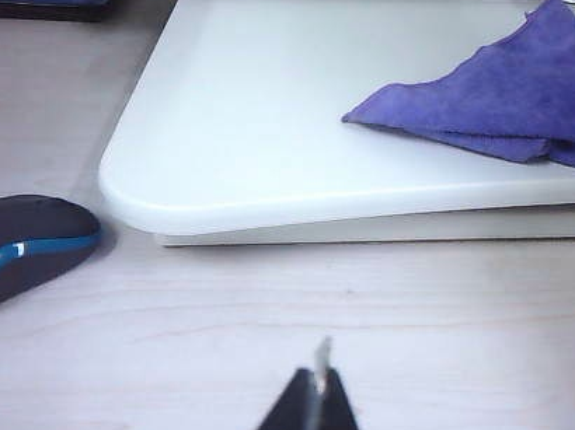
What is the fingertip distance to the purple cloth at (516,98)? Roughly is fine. 12 inches
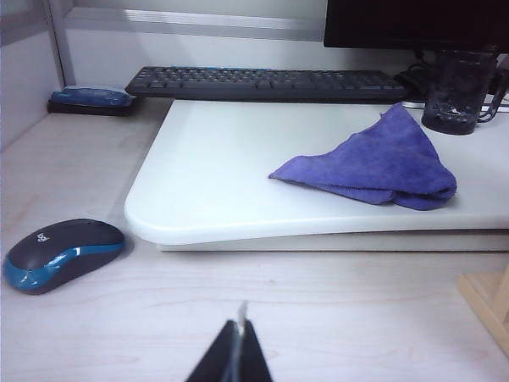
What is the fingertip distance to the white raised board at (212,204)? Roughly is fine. 10 inches
